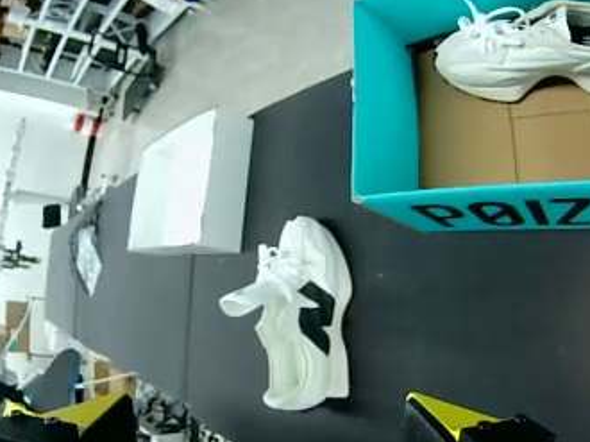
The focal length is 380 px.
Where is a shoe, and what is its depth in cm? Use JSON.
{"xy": [295, 314], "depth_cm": 51.1}
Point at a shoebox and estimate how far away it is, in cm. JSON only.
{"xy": [537, 212], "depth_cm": 29.4}
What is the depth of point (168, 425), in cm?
212.1
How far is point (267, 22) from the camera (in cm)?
213.3
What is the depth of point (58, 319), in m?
2.136
